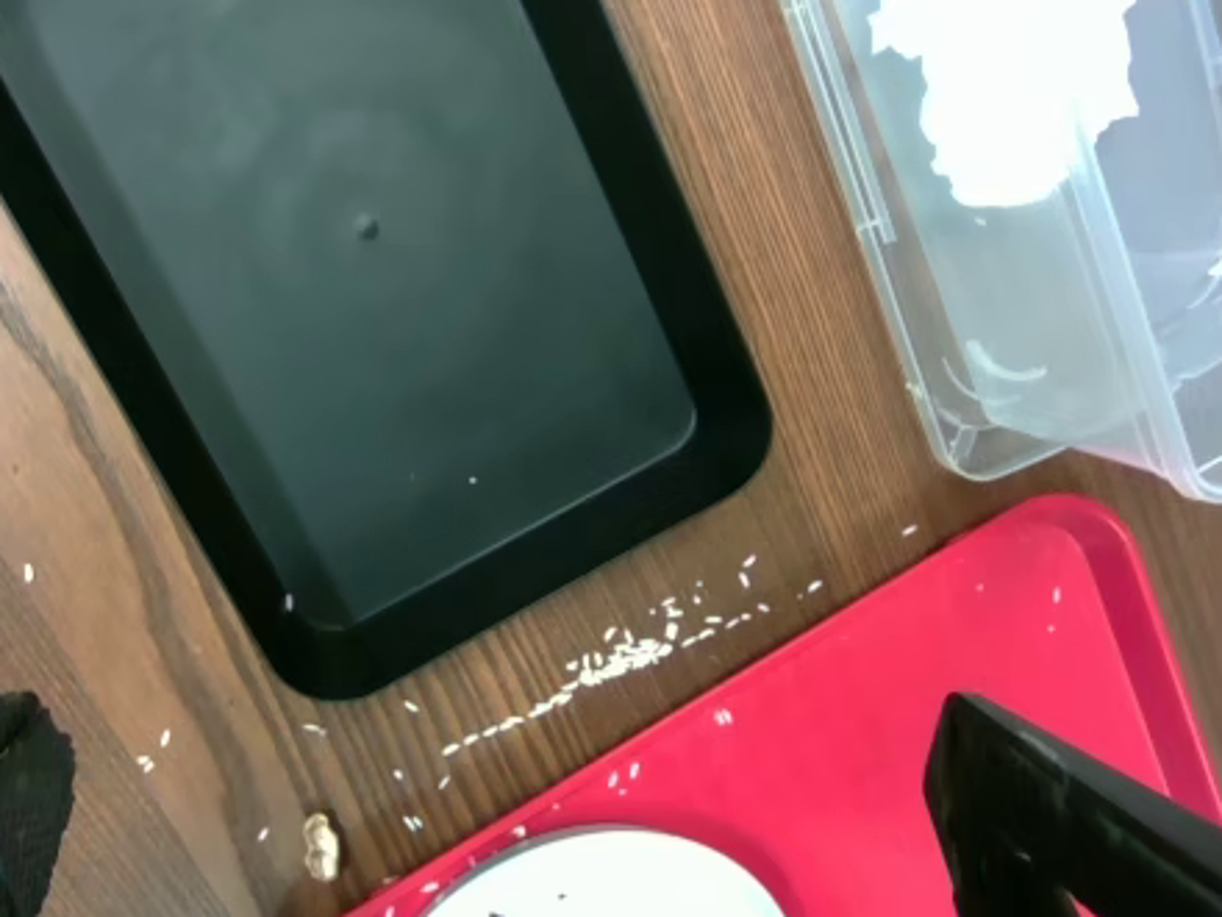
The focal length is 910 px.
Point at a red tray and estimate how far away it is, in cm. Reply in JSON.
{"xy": [1017, 623], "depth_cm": 39.1}
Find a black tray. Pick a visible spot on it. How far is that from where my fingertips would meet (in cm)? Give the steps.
Where the fingertips would meet: at (490, 740), depth ≈ 9.5 cm
Black tray: at (304, 115), depth ≈ 30.3 cm
Forward = object depth - fingertip depth = 30.3 - 9.5 = 20.8 cm
Right of the fingertips ≈ -6.5 cm
Down from the fingertips ≈ -13.7 cm
Total distance = √(forward² + right² + down²) = √(20.8² + (-6.5)² + (-13.7)²) = 25.7 cm
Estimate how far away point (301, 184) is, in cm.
30.5
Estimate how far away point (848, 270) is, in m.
0.355
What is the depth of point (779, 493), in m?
0.360
